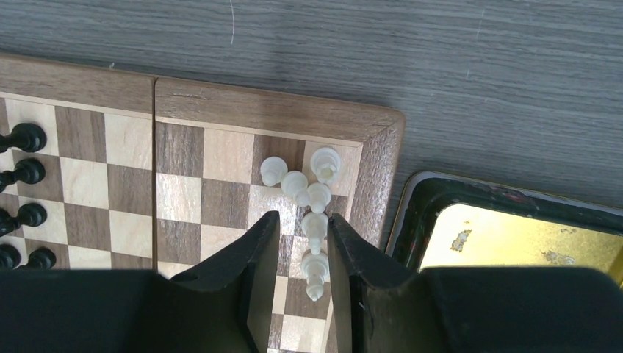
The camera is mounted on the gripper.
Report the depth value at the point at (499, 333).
Approx. 30 mm.
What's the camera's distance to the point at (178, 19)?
Approx. 191 mm.
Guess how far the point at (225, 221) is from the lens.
Approx. 200 mm.
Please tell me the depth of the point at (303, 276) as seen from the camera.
Approx. 211 mm.
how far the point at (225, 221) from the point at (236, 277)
Approx. 134 mm.
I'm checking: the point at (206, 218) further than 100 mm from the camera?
Yes.
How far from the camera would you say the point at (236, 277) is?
Approx. 71 mm.
